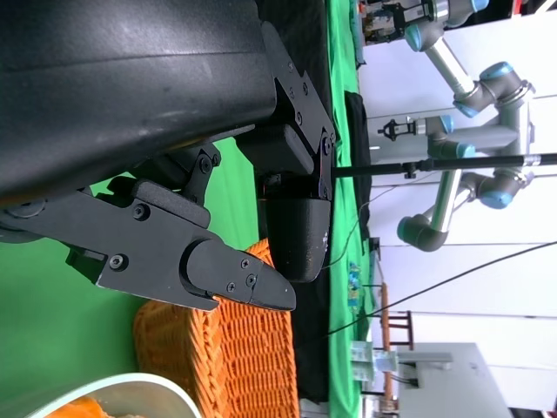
Camera-to-surface at (403, 49) range, in feet?
The surface at (403, 49) sits about 5.3 feet away.
checking depth order, the surface at (177, 30) or the surface at (537, 16) nearer the camera?
Should be the surface at (177, 30).
Depth ordering question: the surface at (345, 134) in front of the surface at (407, 226) relative to the camera?
Yes
Could you estimate how far the surface at (181, 398) is from the camera, in feet?
It's roughly 0.6 feet from the lens.
Compute the depth of the surface at (419, 378) in camera coordinates. Use feet.
Looks like 4.2 feet.
